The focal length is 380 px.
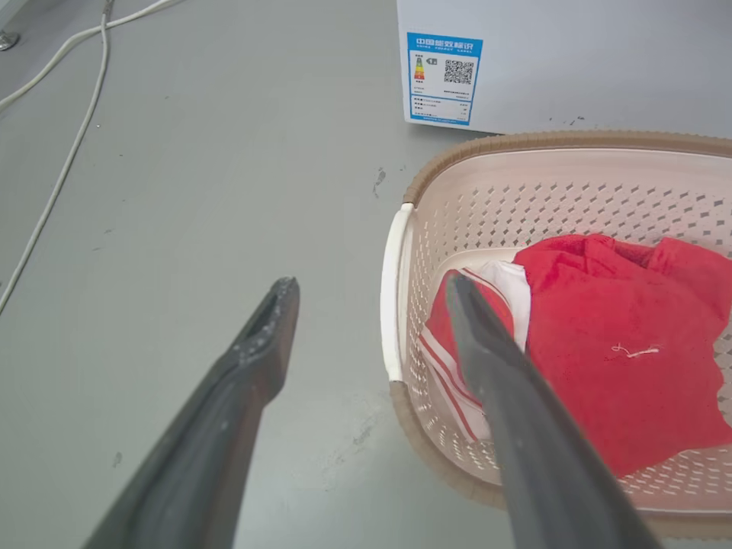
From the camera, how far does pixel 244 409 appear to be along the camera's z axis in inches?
2.84

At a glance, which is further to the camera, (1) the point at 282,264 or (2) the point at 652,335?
(1) the point at 282,264

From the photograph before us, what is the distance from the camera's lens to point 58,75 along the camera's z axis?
1.872 ft

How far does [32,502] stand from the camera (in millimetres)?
346

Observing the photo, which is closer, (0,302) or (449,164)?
(449,164)

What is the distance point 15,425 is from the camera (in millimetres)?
374

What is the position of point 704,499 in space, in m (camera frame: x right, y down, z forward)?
(0.207, 0.138, 0.211)

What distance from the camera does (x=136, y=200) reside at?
45.8 cm

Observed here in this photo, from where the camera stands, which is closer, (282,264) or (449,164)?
(449,164)

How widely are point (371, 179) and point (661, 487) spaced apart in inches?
14.66

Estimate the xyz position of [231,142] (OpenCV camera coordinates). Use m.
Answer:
(-0.171, -0.169, 0.476)

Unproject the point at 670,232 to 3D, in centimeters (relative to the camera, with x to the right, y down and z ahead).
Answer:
(28.7, -3.9, 33.1)

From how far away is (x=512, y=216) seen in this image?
0.340 m

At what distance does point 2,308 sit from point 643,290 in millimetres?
652

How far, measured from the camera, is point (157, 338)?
0.389 meters

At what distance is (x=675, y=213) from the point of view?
0.310 meters

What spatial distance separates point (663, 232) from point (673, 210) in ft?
0.106

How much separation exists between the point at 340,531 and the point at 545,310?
251 millimetres

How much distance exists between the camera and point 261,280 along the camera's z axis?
0.401m

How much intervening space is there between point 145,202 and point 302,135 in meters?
0.207

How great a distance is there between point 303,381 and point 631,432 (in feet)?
0.883
